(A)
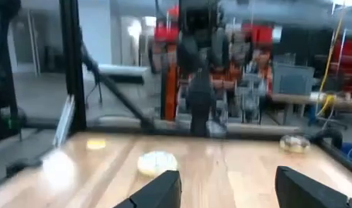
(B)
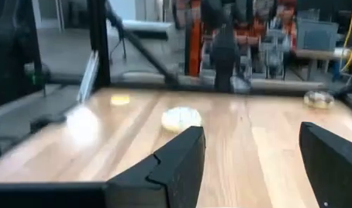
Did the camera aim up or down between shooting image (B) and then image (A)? up
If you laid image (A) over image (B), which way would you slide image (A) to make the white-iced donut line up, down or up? up
